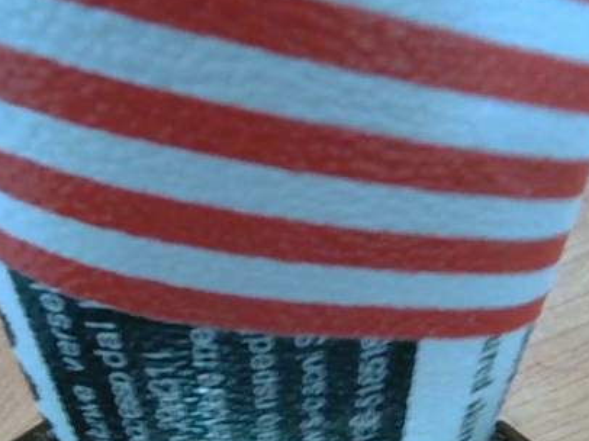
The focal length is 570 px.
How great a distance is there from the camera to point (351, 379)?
0.060 m

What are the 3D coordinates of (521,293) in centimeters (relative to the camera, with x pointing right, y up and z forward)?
(2.4, -0.8, 6.1)

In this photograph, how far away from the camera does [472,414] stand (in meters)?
0.070

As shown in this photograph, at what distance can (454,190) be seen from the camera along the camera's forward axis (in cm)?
5.1

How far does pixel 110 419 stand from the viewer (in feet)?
0.204

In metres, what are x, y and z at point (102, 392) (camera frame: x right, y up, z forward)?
(-0.021, -0.018, 0.060)

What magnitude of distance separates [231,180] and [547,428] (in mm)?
102

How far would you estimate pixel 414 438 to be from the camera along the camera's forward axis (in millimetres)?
69

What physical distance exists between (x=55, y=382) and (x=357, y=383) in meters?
0.033

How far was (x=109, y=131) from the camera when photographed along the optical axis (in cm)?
4.5

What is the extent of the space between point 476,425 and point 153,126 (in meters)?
0.056

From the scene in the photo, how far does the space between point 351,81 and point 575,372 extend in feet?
0.288

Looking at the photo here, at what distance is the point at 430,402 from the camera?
65 millimetres

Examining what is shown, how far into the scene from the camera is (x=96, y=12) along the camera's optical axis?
41 millimetres

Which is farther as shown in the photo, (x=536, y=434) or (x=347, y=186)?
(x=536, y=434)

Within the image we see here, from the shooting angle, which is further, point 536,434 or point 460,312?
point 536,434

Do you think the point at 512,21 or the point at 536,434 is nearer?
the point at 512,21

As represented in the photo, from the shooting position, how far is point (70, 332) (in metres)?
0.056

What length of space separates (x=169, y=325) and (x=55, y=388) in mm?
18

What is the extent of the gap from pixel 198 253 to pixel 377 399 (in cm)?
2.8

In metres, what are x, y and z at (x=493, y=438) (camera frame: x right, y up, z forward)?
(0.029, -0.032, 0.081)
